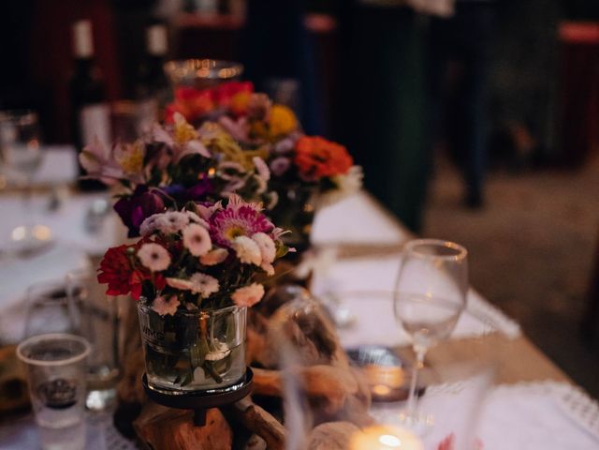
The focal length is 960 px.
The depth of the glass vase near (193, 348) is 0.83 metres.
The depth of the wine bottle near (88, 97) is 1.70 metres.
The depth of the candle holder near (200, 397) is 0.84 metres.
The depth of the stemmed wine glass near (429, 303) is 1.01 metres.
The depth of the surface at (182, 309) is 0.81 metres.
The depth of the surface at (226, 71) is 1.40 metres.
